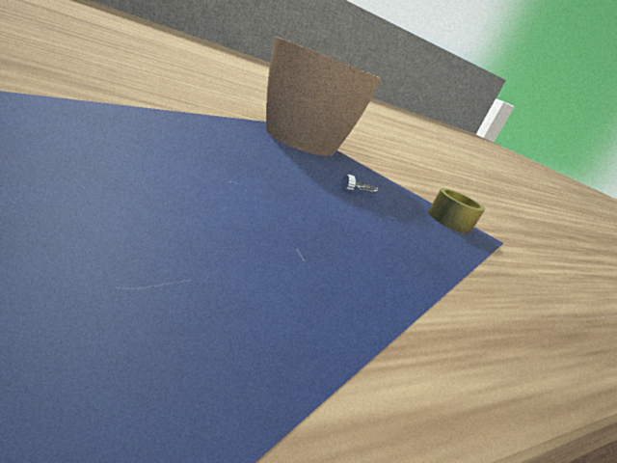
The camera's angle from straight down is 65°.
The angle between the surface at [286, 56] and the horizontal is 86°.
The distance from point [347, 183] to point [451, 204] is 78 millimeters.
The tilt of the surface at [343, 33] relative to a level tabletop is 90°.
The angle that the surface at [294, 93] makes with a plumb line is 10°.
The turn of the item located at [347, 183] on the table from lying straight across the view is 17°.
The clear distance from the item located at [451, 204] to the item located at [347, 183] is 48 millimeters.
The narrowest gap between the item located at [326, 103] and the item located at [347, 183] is 63 millimeters.
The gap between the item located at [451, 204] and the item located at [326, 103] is 93 millimeters.
